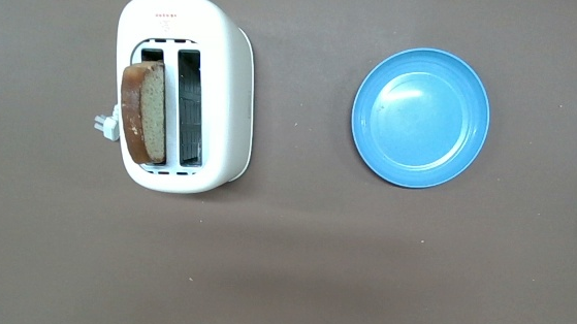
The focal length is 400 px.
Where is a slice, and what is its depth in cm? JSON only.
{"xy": [142, 79], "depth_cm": 39.1}
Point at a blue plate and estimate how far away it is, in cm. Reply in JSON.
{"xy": [420, 107], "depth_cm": 58.7}
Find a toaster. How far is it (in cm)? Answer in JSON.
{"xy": [178, 28], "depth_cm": 43.2}
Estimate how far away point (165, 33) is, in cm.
43.4
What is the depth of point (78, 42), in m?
0.596
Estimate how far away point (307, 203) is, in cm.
62.8
